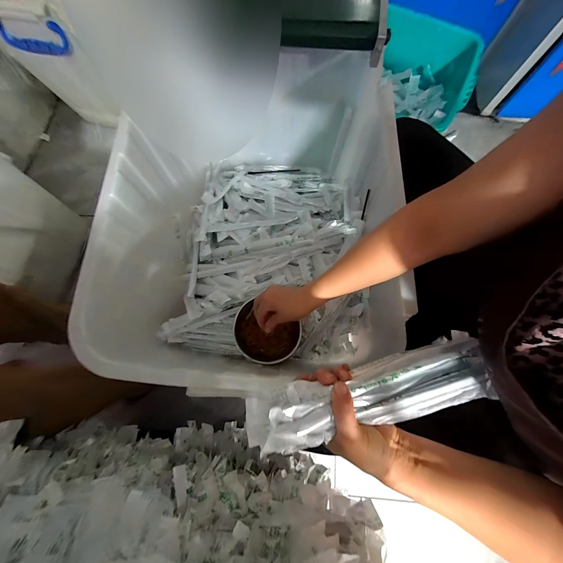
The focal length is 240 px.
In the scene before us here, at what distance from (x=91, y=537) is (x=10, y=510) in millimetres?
92

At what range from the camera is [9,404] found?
36.8 cm

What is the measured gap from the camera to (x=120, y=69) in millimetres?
689

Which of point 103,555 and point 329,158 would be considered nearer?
point 103,555

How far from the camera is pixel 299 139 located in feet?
2.558

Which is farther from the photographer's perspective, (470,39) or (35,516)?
(470,39)

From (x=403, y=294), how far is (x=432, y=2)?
116.3 cm

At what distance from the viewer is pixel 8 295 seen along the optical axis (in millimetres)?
477

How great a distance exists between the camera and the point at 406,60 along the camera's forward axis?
765 mm

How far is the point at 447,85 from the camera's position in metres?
0.798

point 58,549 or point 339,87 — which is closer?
point 58,549

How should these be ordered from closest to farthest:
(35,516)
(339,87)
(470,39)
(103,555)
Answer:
(103,555), (35,516), (339,87), (470,39)

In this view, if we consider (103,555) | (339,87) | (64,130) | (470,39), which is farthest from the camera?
(64,130)

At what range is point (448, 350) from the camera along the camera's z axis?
11.48 inches

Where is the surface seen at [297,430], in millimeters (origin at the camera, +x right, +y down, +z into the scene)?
(15, 135, 220)

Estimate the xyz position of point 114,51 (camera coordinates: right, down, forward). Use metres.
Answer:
(-0.443, -0.611, 0.645)

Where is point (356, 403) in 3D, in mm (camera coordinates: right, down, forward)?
(75, 122, 243)

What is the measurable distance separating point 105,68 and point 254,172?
19.04 inches

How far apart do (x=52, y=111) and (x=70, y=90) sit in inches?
8.84

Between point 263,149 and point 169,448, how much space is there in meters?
0.839

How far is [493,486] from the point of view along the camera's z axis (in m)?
0.228

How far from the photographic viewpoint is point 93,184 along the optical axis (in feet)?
2.878

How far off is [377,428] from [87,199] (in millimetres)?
1099
